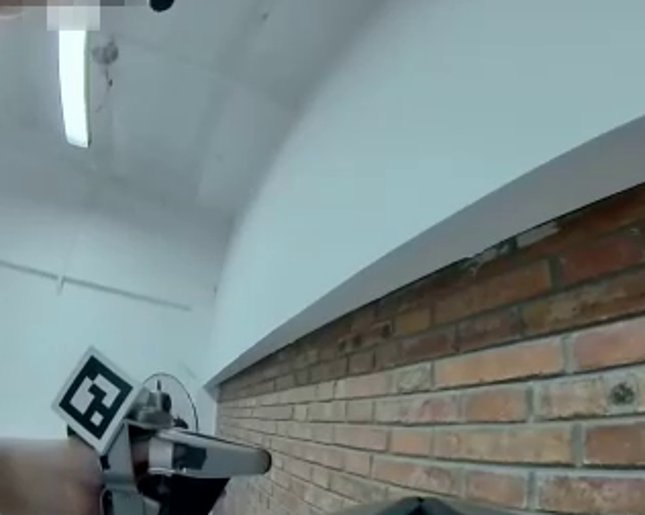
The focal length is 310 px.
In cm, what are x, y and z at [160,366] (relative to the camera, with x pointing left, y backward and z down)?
(148.6, -265.3, 87.2)

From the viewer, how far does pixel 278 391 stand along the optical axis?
117.0 centimetres

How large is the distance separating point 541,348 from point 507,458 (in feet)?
0.522

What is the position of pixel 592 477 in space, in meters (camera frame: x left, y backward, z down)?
(-0.281, -0.185, 0.223)

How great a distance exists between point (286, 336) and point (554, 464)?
32.65 inches

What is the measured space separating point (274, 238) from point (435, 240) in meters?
0.954

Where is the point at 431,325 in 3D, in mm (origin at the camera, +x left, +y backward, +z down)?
(-194, -523, 119)

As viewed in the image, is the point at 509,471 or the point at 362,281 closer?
the point at 509,471

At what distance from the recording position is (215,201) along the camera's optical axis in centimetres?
325.5

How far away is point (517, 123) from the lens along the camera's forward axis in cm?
32.6

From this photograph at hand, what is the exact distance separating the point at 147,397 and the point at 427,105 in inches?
23.54

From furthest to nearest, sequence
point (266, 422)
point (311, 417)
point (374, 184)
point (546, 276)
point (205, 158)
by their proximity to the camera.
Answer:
1. point (205, 158)
2. point (266, 422)
3. point (311, 417)
4. point (374, 184)
5. point (546, 276)

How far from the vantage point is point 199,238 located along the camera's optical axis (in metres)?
3.288

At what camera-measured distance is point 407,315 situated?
60.0 cm

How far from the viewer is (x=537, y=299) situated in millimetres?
348

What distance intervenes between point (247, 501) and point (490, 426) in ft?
4.732

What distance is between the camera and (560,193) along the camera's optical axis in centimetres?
29.3

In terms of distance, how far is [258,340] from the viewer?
107.4 cm

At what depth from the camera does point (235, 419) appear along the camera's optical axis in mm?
1785

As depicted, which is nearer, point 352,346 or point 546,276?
point 546,276

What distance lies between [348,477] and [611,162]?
2.458 feet

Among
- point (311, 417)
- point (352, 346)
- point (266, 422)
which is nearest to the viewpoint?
point (352, 346)

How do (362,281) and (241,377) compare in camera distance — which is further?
(241,377)
